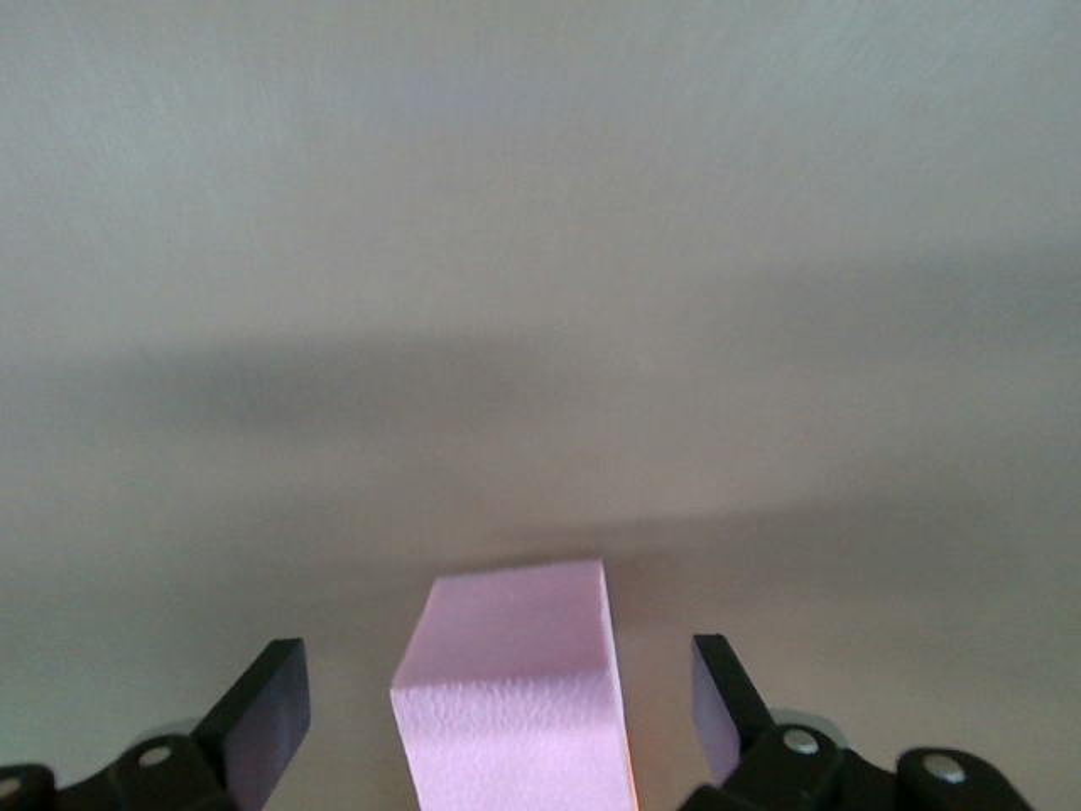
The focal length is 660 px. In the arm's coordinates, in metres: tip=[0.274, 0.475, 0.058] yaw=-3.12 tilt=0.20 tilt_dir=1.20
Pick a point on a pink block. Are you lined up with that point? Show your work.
Pink block: pixel (504, 691)
Spot straight below the gripper: (524, 528)
Offset right in the image ≈ 0.001 m
Offset up in the image ≈ -0.014 m
Image right, in the arm's axes = (cos(yaw), sin(yaw)) = (cos(-3.12), sin(-3.12)) = (-1.000, -0.022)
Image up, in the arm's axes = (-sin(yaw), cos(yaw)) = (0.022, -1.000)
Move = offset right * image right + offset up * image up = 0.001 * (-1.000, -0.022) + (-0.014) * (0.022, -1.000) = (-0.001, 0.014) m
New position = tip + move = (0.274, 0.475) + (-0.001, 0.014) = (0.273, 0.489) m
Length of the move = sqrt((-0.001)^2 + 0.014^2) = 0.014 m
Lined up (within 0.02 m)? 0.014 < 0.02, so yes
